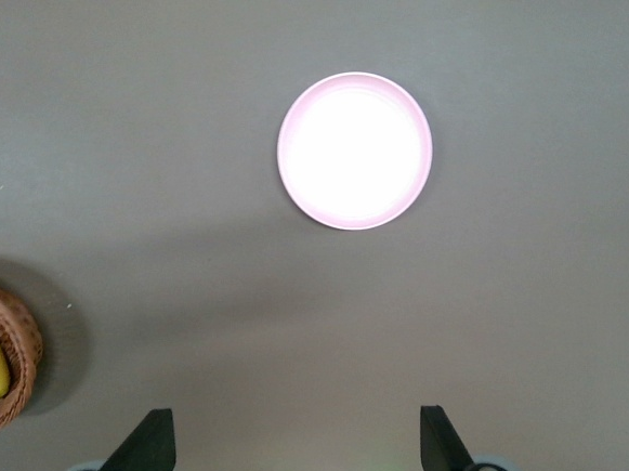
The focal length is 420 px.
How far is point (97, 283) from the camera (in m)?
0.588
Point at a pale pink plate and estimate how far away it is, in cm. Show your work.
Position in the image: (355, 149)
Edge pixels: (299, 207), (410, 95)
Size in the image = sqrt((410 - 299)**2 + (207 - 95)**2) = 158 px
Physical size ~ 20.2 cm
Distance from the camera = focal length * physical size / size in the image = 420 * 20.2 / 158 = 53.7 cm
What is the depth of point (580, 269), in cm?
61.5
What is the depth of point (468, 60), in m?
0.539
